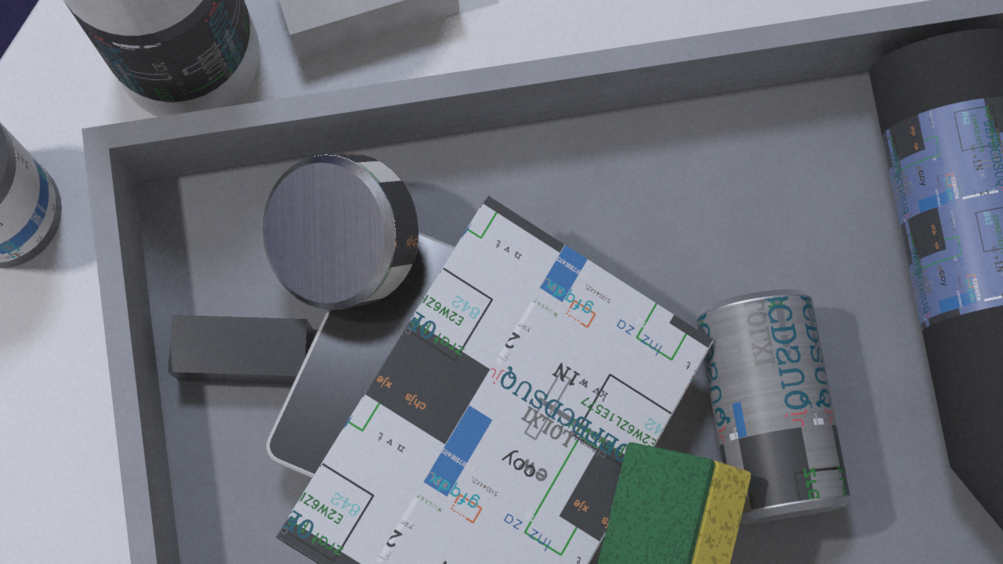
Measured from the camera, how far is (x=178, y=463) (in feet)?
3.485

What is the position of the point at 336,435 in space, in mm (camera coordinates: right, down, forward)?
(-92, 86, 1021)

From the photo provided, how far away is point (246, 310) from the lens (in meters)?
1.080

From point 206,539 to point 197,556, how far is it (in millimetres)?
11

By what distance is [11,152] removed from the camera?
989mm

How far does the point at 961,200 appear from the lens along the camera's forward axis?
3.295ft

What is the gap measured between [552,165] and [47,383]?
32.3 cm

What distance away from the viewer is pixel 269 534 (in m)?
1.053

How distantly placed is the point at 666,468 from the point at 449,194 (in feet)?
0.748

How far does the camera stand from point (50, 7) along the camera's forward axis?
112.3 centimetres

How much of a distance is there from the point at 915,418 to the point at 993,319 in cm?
9.8

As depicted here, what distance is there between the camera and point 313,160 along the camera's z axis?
1.003 meters

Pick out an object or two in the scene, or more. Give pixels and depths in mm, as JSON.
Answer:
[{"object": "can", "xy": [774, 403], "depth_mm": 1000}]

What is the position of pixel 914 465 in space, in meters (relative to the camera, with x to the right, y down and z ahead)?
(0.237, 0.106, 1.058)

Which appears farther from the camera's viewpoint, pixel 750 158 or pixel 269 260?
pixel 750 158

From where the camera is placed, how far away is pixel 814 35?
1036 millimetres

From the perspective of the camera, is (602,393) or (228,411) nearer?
(602,393)
